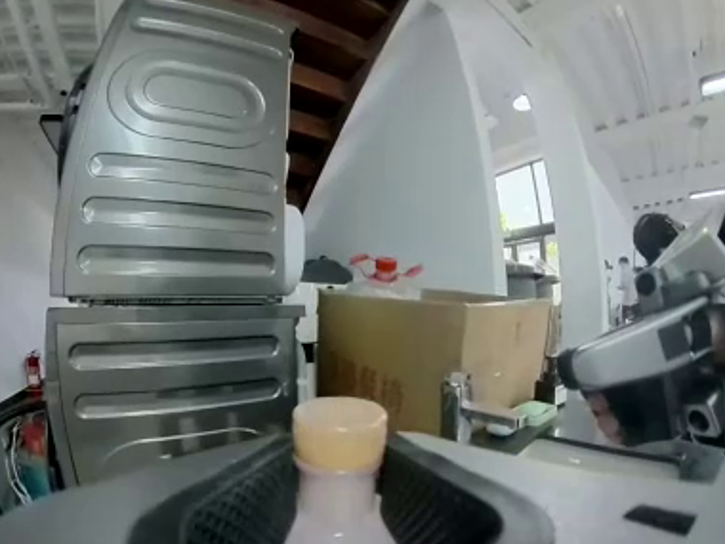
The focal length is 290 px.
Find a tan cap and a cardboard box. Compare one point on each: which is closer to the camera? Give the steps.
Tan cap: pixel (336, 434), depth ≈ 10.2 cm
Cardboard box: pixel (384, 350), depth ≈ 69.8 cm
Compare the depths: 10.2 < 69.8
Answer: tan cap
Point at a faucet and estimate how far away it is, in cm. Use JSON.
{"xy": [460, 411], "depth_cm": 47.0}
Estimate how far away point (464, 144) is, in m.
1.106
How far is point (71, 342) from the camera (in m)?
0.409
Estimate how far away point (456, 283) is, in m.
1.180
